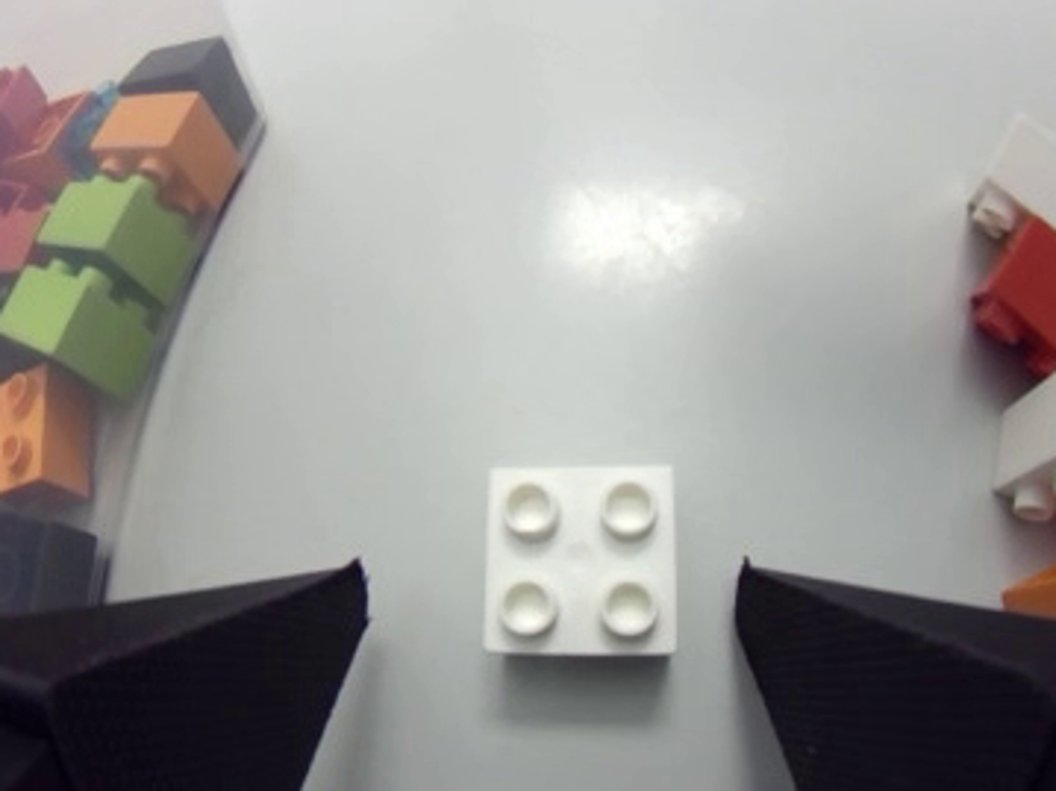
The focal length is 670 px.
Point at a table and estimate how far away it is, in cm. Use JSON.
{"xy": [607, 195], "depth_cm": 15.4}
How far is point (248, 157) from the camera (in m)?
0.172
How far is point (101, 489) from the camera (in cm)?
13.1
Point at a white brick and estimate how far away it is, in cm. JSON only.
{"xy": [578, 554], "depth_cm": 10.6}
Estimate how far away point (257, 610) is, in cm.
7.4
